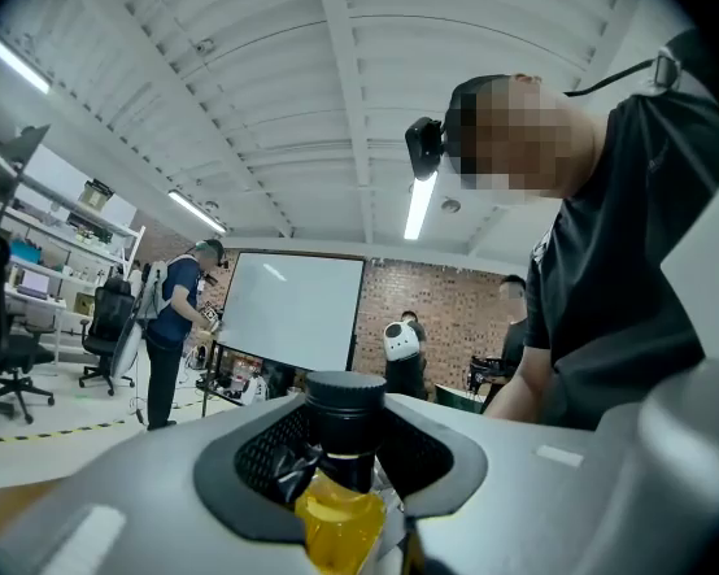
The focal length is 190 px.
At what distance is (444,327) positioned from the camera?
275.0cm

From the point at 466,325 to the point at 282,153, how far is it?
10.886ft

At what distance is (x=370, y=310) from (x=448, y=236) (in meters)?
1.75

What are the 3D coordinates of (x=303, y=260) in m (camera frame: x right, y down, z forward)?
(-0.456, -0.226, 1.548)

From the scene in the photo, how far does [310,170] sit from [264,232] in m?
1.99

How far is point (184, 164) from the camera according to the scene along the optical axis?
187.6cm

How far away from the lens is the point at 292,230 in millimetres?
3494

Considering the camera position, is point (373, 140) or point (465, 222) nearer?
point (373, 140)

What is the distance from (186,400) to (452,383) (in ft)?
11.17

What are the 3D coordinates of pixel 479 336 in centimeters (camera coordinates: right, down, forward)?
(181.3, 71.4, 268.0)

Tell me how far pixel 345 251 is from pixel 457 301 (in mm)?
1944

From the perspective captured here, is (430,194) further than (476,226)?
No

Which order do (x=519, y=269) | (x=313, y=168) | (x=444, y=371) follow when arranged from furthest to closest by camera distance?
(x=519, y=269), (x=444, y=371), (x=313, y=168)

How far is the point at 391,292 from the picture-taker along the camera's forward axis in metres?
2.95

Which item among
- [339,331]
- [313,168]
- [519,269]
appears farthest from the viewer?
[519,269]

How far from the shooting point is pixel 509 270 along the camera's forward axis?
9.865ft

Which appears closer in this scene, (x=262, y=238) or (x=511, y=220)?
(x=511, y=220)

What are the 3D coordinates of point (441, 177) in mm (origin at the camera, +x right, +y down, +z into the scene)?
(923, -1224, 1978)

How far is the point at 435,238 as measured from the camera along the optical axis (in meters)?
3.16

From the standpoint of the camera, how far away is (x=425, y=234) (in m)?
3.11

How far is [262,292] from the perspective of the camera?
1495mm

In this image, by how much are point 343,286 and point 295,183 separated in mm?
1799

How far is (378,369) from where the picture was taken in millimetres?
2622
